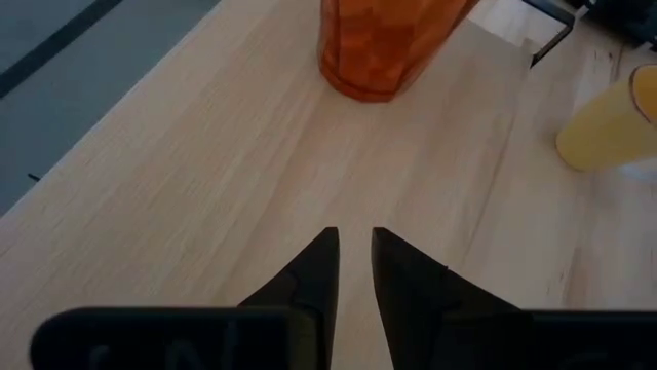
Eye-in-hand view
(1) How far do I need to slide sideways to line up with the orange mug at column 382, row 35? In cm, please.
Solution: Should be 1.3 centimeters right.
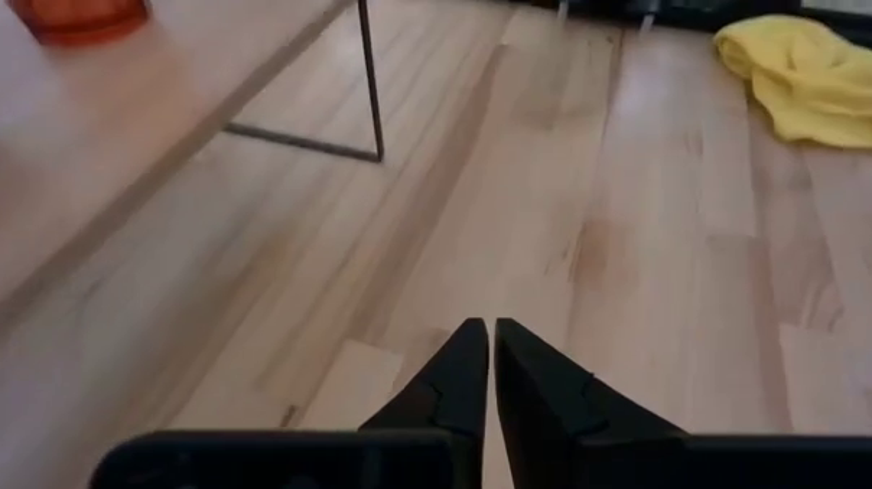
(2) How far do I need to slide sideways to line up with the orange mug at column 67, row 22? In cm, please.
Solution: Should be 20.6 centimeters left.
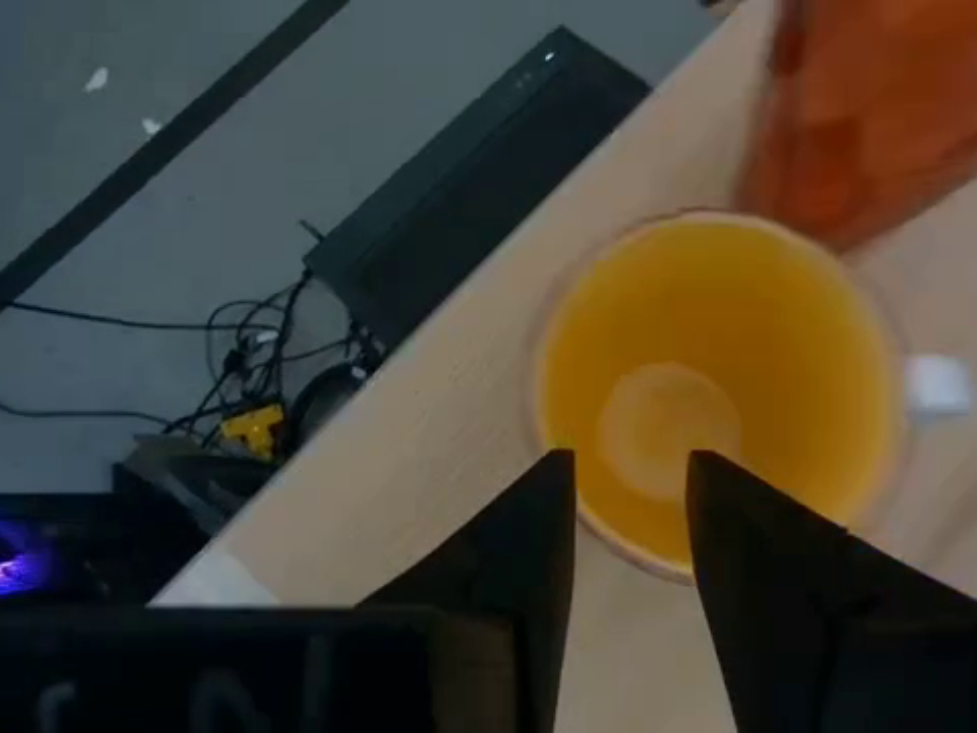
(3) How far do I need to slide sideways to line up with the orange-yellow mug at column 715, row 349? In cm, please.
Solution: Should be 2.6 centimeters right.
